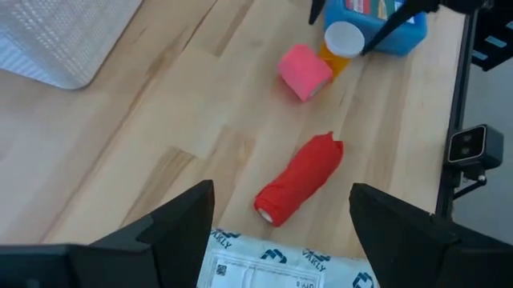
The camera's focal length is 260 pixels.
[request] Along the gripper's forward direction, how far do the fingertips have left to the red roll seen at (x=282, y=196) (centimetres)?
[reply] 15.5 cm.
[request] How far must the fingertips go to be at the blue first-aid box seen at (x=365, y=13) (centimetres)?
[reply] 34.9 cm.
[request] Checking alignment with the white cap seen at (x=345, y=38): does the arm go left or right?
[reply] Right.
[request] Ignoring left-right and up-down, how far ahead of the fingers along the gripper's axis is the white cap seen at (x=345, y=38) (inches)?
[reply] 9.4 in.
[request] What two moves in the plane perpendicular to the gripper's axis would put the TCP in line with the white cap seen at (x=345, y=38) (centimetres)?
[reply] 9.2 cm to the right; 7.2 cm up.
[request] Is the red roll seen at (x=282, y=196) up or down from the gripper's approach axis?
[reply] Down.
